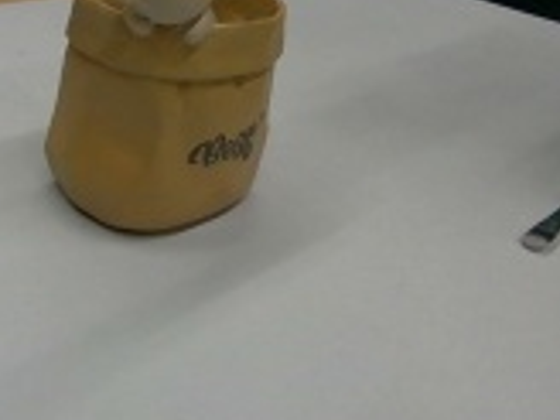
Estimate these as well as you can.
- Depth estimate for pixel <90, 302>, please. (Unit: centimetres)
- Its depth is about 23.1cm.
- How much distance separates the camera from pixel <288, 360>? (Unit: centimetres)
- Maybe 22.7cm.
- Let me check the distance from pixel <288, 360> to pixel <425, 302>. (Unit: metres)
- I'd say 0.065m.
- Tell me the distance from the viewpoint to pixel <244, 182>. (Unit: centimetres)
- Pixel <244, 182> sits about 28.6cm away.
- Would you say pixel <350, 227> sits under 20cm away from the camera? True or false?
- false
